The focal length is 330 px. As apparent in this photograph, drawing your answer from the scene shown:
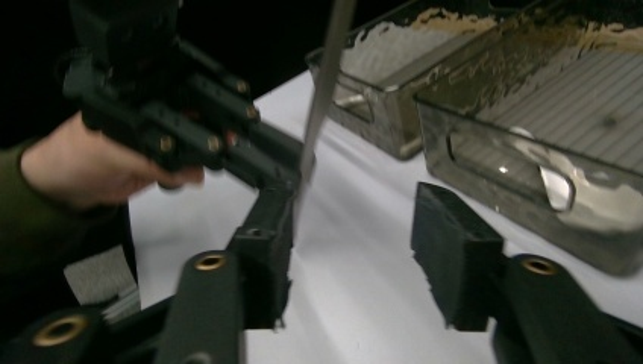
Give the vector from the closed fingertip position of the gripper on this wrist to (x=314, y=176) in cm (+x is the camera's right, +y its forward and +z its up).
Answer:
(-1.5, 22.6, 1.2)

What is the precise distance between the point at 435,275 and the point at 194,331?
0.062 m

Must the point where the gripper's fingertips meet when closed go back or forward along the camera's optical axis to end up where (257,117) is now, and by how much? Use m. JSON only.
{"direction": "forward", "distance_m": 0.076}

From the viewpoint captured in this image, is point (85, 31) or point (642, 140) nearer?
point (85, 31)

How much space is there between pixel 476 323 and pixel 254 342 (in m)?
0.190

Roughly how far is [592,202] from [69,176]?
12.07 inches

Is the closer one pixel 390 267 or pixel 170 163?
pixel 170 163

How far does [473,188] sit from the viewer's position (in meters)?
0.243

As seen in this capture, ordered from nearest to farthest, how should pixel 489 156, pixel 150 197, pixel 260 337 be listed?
pixel 260 337 → pixel 489 156 → pixel 150 197

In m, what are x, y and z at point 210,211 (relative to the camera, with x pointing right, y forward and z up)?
(-0.120, 0.356, -0.032)

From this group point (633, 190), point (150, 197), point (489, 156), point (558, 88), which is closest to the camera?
point (633, 190)

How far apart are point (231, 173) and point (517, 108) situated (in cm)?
28.0

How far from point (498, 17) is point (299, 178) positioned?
0.414m

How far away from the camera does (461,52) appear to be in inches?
10.80

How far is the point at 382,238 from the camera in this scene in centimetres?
25.4

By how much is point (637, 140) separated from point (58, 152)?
403 mm

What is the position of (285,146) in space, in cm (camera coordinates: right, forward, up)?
(-1.9, 17.9, 1.9)

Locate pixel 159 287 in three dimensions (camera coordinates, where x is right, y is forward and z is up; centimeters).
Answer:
(-14.6, 29.8, -9.6)

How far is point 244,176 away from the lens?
6.83 inches

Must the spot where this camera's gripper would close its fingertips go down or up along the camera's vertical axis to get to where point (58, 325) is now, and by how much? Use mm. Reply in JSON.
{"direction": "down", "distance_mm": 17}

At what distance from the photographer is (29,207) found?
0.227m

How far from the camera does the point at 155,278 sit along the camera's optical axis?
1.009 feet

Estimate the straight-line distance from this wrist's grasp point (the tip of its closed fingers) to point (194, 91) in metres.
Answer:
0.131

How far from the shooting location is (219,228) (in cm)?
32.9

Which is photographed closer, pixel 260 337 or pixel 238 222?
pixel 260 337

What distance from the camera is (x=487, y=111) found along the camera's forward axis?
1.048ft

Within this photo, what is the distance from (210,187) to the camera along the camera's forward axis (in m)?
0.390
